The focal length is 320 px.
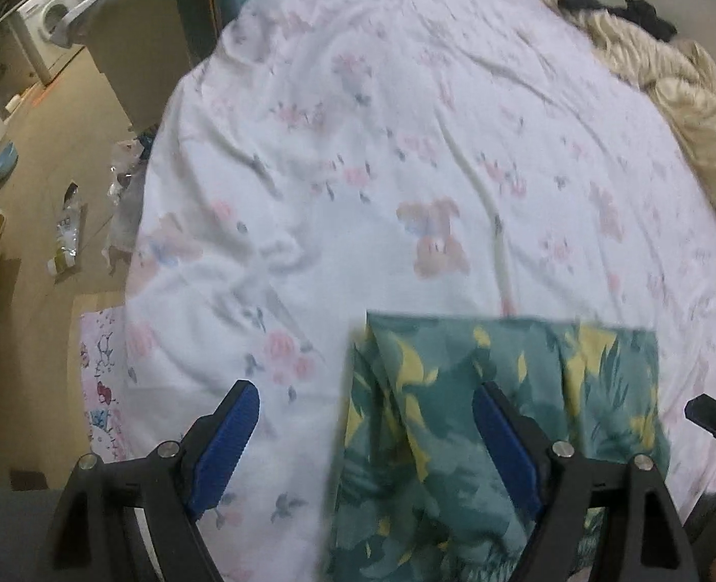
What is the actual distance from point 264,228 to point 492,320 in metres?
0.154

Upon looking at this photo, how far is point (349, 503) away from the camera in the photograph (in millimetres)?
147

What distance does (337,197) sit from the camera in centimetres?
21.7

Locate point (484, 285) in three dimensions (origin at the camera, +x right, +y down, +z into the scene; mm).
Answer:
(90, -4, 210)

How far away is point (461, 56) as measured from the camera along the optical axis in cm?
31.9

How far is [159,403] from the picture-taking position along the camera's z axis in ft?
0.469

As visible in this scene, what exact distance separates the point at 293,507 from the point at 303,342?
9.8 centimetres

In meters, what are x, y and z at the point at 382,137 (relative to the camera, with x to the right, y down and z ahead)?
(0.020, -0.131, 0.244)

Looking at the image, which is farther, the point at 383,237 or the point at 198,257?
the point at 383,237

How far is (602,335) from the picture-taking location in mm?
185

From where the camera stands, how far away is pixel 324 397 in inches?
6.82

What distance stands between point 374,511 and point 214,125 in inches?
11.89

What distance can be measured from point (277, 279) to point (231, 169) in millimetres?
96

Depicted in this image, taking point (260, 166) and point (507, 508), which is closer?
point (507, 508)

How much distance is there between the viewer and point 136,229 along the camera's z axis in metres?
0.611

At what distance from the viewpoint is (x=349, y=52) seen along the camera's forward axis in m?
0.285

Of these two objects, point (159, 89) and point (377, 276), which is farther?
point (159, 89)

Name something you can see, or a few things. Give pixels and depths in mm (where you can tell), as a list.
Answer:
- beige blanket [695,106]
- white floral bedsheet [414,177]: 233 mm
